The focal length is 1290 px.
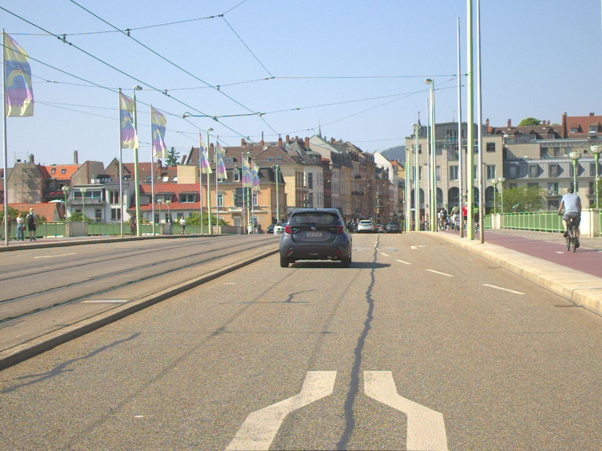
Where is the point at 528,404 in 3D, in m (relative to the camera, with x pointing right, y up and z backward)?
(1.79, -1.39, -10.10)

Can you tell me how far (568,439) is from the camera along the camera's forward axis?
8481mm

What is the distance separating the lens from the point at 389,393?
1054cm

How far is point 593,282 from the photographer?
2212cm

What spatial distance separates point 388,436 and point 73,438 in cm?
209

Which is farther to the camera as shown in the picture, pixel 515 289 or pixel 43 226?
pixel 43 226

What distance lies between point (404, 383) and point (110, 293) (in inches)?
434

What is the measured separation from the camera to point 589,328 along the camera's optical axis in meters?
16.0

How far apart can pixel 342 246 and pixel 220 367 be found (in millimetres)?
19051

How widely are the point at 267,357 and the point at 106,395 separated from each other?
289 cm

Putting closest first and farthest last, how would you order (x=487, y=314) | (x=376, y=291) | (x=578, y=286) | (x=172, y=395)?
(x=172, y=395) < (x=487, y=314) < (x=578, y=286) < (x=376, y=291)

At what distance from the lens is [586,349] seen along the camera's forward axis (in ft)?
45.0

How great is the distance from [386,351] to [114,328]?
3.94m

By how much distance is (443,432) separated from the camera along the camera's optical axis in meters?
8.77

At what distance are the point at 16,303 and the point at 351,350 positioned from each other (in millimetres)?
7488

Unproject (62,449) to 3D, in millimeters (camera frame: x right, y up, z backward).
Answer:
(-1513, -1414, -8207)

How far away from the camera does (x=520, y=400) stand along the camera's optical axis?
10099 millimetres

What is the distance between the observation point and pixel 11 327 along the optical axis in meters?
15.4

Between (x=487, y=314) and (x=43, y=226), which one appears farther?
(x=43, y=226)

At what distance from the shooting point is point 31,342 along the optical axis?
13555mm

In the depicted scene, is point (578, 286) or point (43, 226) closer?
point (578, 286)

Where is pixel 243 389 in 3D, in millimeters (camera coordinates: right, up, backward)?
(-483, -1359, -10775)

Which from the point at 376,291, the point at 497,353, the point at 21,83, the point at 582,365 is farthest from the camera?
the point at 21,83
